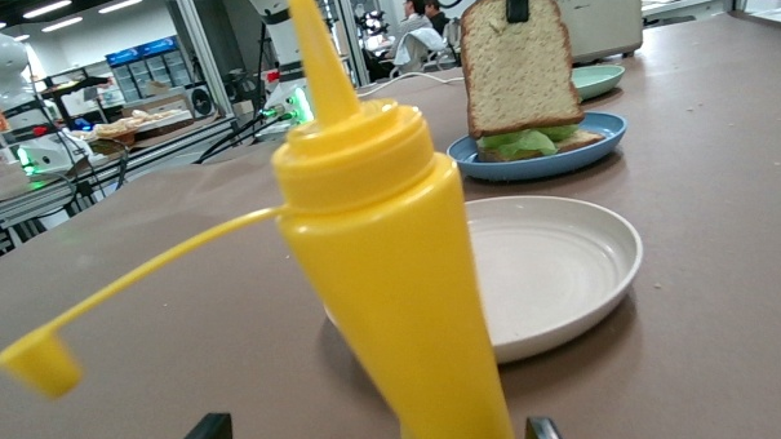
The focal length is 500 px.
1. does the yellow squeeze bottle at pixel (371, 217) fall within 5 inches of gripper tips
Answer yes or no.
Yes
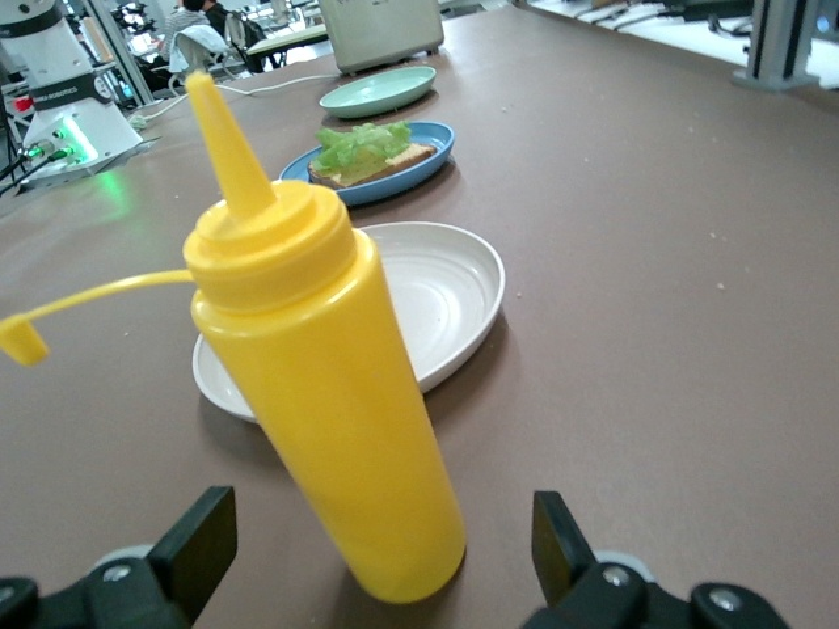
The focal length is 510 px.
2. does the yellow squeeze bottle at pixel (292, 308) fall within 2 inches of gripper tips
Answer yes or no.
No
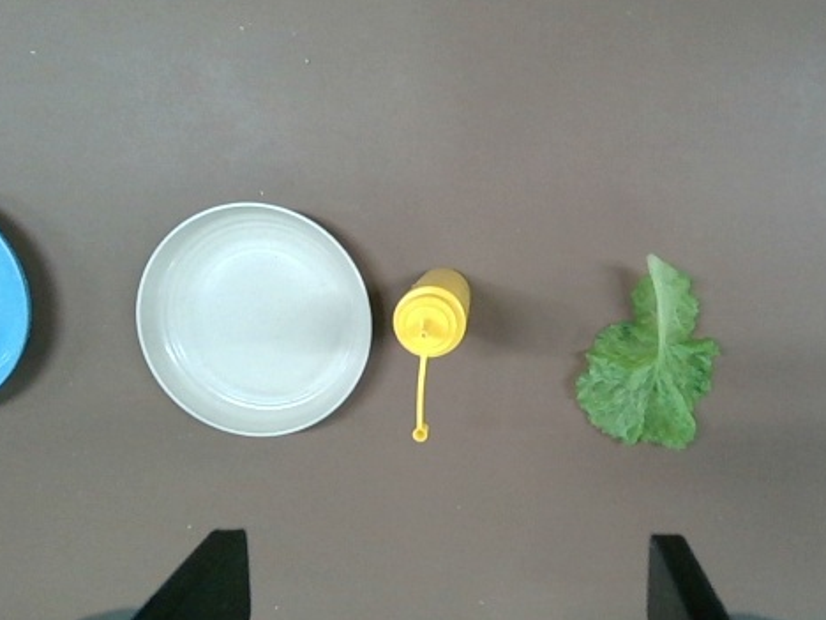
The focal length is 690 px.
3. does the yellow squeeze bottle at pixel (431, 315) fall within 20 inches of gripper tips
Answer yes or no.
Yes
